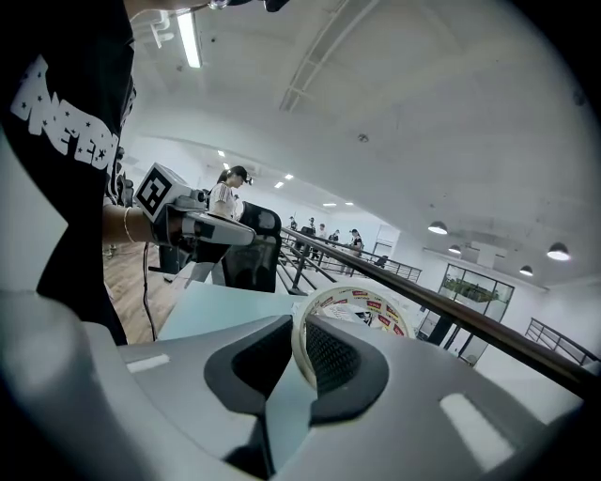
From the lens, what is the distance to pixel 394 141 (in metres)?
2.290

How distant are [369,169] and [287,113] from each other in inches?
93.22

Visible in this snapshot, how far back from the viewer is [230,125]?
88.65 inches

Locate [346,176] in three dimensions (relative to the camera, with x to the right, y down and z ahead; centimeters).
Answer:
(120.2, -165.2, 325.7)

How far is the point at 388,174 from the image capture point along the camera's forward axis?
130.19 inches

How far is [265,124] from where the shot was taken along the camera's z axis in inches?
94.72

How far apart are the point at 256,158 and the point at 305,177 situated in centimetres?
116.1

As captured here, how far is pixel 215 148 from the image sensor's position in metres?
2.413

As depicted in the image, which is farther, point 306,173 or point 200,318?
point 306,173

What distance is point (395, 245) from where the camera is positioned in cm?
495.6

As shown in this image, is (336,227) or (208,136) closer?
(208,136)

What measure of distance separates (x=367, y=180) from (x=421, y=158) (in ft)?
4.689

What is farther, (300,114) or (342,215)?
(342,215)

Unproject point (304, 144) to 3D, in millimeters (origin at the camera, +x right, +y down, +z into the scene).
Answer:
(130, -2151, 2750)

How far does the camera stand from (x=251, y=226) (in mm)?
869

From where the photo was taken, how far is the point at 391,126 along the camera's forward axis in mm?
1976

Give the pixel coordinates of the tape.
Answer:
(362, 305)

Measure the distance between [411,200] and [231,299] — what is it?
17.517 feet
